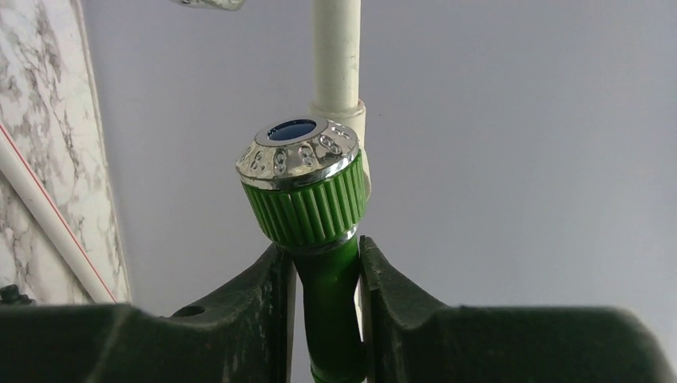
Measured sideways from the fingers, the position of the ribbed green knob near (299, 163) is 6 mm left.
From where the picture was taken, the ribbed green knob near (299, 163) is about 93 mm away.
